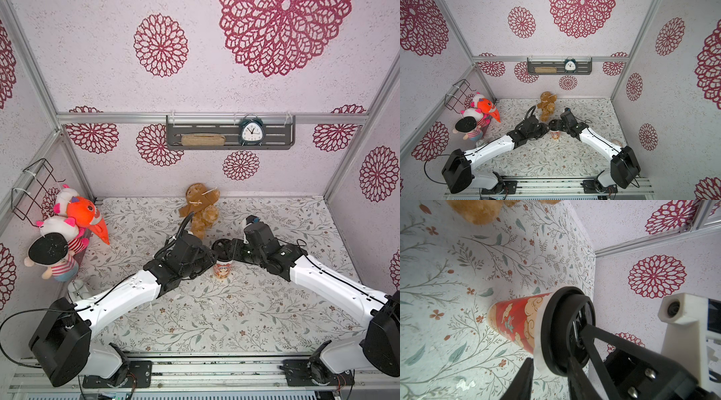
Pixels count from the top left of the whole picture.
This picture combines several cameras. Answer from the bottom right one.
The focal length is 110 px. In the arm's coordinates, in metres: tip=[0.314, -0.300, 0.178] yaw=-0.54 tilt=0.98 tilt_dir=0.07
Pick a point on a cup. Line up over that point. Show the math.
Cup: at (512, 321)
Spot straight below the gripper: (479, 330)
Gap right in the image ≈ 0.006 m
Gap up in the image ≈ 0.025 m
Image right, in the arm's axes = (cos(yaw), sin(yaw)) = (cos(-0.54), sin(-0.54)) = (0.858, -0.514)
Image up, in the arm's axes = (-sin(yaw), cos(yaw)) = (0.514, 0.858)
Move = gap right × image right + gap up × image up = 0.006 × (0.858, -0.514) + 0.025 × (0.514, 0.858) = (0.018, 0.018) m
New position = tip + move = (0.314, -0.300) + (0.018, 0.018) = (0.332, -0.282) m
Distance to move = √(0.018² + 0.018²) = 0.025 m
Already lined up (within 0.02 m)? 0.025 ≥ 0.02, so no
